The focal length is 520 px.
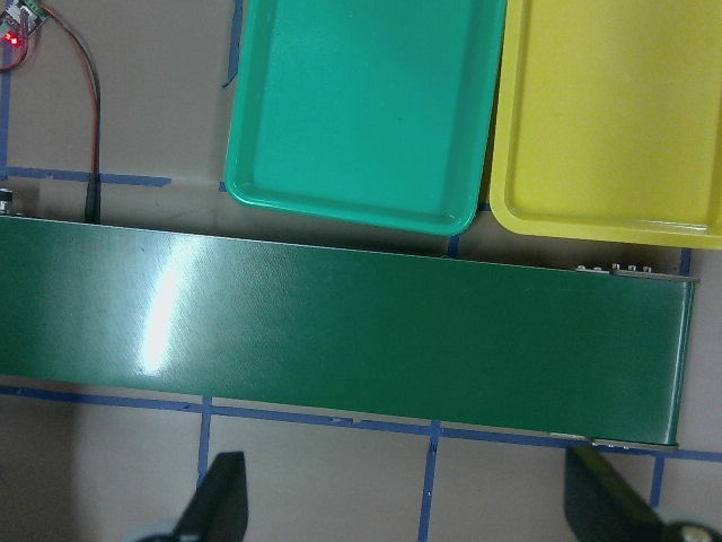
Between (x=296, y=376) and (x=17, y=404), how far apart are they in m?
0.33

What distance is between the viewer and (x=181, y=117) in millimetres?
550

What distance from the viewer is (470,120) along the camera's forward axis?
528mm

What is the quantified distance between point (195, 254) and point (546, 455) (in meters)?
0.41

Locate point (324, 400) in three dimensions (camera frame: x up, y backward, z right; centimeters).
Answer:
(-11.9, -48.5, -3.6)

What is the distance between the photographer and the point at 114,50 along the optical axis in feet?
1.80

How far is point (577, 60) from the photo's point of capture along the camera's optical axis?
52.9cm

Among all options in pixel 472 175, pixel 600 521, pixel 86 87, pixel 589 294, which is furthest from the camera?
pixel 86 87

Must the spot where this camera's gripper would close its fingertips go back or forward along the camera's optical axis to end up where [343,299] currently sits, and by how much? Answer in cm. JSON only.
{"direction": "forward", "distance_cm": 32.1}

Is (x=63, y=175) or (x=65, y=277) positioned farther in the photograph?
(x=63, y=175)

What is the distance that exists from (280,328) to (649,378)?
338 mm

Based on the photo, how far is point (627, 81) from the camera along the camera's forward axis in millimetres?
528

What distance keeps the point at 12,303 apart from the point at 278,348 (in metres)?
0.25

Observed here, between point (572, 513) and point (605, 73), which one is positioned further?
point (605, 73)

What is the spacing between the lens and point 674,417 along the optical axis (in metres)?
0.47

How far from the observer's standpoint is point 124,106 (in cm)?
55.2

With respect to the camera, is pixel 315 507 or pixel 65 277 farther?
pixel 315 507

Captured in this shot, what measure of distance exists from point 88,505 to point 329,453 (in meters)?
0.27

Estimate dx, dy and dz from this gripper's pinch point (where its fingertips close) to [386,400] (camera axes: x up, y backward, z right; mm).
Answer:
(-61, -322, 9)

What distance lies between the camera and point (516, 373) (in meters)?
0.48

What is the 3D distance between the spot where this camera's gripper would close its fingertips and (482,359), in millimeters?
333

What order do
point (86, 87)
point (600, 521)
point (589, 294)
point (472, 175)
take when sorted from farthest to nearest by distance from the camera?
point (86, 87) > point (472, 175) > point (589, 294) > point (600, 521)

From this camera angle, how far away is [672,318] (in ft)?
1.54

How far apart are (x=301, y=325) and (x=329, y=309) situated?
0.03 meters

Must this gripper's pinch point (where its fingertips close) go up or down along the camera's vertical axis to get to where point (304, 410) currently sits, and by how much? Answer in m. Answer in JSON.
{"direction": "down", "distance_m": 0.090}

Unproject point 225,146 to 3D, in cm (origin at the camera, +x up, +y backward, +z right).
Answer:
(13.1, -55.0, -14.5)

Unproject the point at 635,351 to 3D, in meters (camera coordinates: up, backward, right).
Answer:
(-0.073, -0.473, 0.246)
